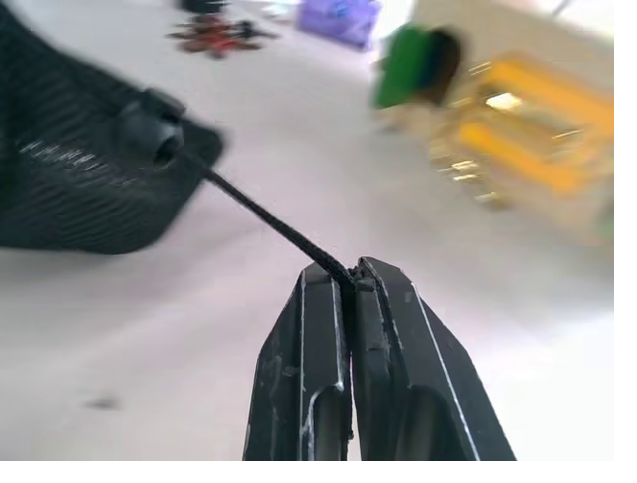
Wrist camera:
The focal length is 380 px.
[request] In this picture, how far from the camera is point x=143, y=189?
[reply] 16 centimetres
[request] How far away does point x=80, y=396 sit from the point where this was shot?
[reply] 13 centimetres
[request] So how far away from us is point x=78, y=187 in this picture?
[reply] 14 centimetres
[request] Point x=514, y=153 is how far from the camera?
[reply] 29 centimetres
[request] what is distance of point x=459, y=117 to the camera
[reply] 31 centimetres
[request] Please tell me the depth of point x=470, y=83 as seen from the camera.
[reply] 30 centimetres
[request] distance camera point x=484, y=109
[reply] 30 centimetres
